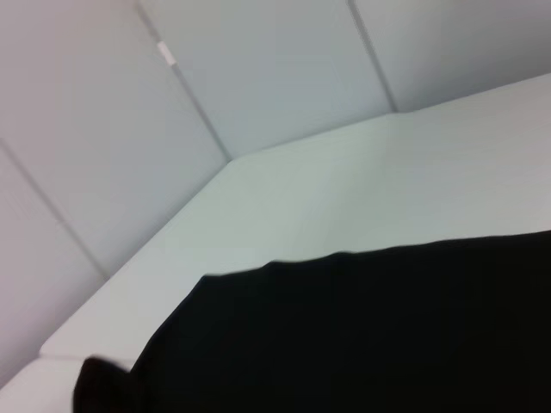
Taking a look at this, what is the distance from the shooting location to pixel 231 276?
2.204 feet

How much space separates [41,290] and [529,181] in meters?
0.711

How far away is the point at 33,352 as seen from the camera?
811 millimetres

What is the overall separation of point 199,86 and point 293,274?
0.591 metres

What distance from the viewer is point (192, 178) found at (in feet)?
3.512

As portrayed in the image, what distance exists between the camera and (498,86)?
0.826m

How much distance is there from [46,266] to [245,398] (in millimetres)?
512

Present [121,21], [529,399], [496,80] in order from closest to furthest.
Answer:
[529,399], [496,80], [121,21]

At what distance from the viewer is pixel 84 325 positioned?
0.769 meters

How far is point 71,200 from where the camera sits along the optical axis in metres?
0.872

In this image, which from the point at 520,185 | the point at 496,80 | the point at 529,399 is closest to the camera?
the point at 529,399

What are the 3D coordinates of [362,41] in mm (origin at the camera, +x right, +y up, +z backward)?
(137, 281, -879)

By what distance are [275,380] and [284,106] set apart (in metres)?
0.651

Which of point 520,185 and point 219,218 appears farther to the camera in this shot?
point 219,218

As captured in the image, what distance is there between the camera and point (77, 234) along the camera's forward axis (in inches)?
34.54

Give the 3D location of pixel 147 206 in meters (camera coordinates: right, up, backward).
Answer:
(-0.250, 0.004, -0.984)

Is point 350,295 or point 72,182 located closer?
point 350,295

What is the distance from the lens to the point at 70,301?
86.2 centimetres

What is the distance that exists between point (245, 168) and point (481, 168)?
54.0 cm

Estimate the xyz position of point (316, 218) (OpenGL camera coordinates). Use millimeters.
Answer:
(49, -13, -711)

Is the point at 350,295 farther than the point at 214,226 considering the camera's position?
No

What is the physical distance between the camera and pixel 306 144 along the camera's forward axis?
3.299 feet

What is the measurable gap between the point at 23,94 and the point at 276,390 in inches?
25.13
